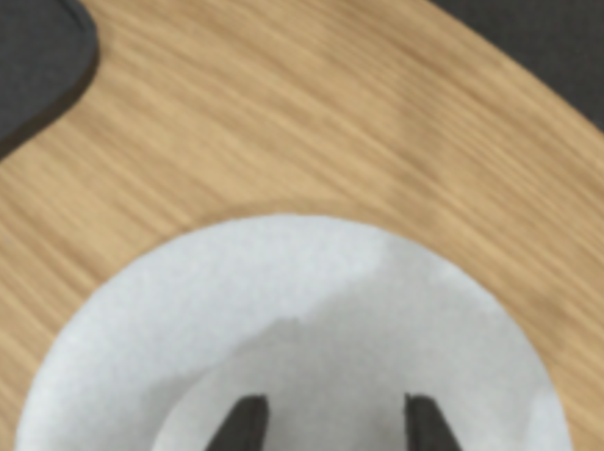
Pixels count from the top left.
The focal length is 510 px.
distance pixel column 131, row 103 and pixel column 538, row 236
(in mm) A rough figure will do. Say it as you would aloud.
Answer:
one hundred seventy-six millimetres
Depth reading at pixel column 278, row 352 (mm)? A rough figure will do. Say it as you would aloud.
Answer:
one hundred fifty-seven millimetres
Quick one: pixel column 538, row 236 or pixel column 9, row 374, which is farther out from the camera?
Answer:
pixel column 538, row 236
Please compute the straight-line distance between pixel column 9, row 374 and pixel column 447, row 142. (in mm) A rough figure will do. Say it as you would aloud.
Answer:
one hundred ninety millimetres
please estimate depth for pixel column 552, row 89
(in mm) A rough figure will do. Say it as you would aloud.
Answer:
two hundred thirty-nine millimetres
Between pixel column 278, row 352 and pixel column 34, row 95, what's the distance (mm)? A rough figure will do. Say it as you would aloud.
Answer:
one hundred forty-one millimetres
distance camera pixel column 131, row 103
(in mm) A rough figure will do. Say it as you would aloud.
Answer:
one hundred ninety-one millimetres
